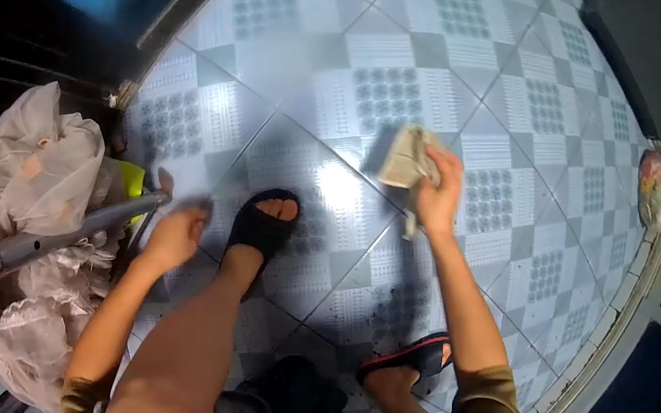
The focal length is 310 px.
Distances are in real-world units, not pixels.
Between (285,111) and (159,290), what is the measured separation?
1.469ft

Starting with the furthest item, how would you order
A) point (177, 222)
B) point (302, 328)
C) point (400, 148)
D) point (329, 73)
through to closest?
1. point (302, 328)
2. point (329, 73)
3. point (400, 148)
4. point (177, 222)

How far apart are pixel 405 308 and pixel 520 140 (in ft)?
1.548

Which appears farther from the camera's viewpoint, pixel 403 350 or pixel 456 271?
pixel 403 350

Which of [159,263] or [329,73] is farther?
[329,73]

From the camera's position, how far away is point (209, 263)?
22.19 inches

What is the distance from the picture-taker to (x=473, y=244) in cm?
62.5

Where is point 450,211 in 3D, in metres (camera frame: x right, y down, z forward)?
(0.169, 0.005, 0.409)

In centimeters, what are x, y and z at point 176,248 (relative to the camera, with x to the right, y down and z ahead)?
(-21.2, 5.7, 38.2)

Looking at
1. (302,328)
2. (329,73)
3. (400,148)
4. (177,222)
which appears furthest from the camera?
(302,328)

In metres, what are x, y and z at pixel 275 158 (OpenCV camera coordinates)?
(-0.101, -0.091, 0.567)

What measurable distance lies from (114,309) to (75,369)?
0.102 meters

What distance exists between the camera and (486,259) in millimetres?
636

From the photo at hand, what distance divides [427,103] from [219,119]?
0.409 m

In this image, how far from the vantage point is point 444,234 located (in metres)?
0.397

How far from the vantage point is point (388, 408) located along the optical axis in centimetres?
51.1

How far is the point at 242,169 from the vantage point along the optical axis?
0.560m

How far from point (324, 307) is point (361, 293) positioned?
0.082 m

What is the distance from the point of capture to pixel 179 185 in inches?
21.64

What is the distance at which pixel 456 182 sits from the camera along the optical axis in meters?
0.428

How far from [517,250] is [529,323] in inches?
9.75

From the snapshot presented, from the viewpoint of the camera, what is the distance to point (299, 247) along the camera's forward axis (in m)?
0.584

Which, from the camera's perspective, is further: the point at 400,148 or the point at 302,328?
the point at 302,328
